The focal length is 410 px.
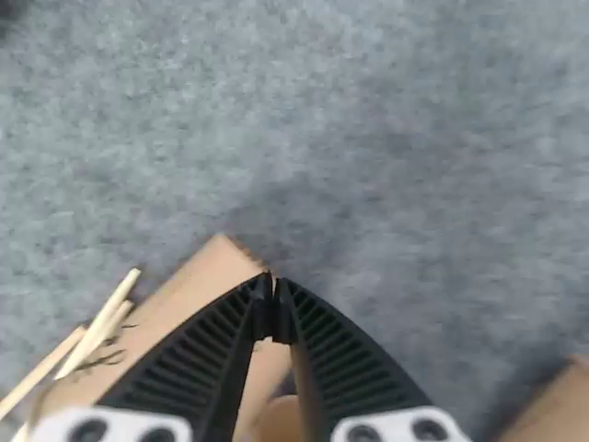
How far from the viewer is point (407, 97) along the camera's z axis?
18.4cm

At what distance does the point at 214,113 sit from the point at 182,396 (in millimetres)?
132

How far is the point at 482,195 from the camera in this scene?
187mm

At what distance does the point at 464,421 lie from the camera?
0.633 feet

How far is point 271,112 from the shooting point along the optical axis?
184mm

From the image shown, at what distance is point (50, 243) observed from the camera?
7.43 inches

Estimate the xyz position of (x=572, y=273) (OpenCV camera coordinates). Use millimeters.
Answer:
(122, 24, 189)

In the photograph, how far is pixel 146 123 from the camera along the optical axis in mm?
186

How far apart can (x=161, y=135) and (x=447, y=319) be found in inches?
6.04

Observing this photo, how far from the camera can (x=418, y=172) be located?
186 millimetres

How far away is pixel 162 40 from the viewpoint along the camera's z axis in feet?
0.602

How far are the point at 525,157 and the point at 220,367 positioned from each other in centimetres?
16.1

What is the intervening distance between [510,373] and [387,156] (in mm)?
115

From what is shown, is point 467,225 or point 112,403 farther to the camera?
point 467,225

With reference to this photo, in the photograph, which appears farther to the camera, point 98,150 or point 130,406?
point 98,150

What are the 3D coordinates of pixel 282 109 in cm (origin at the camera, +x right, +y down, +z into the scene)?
(-0.9, -5.0, 18.4)
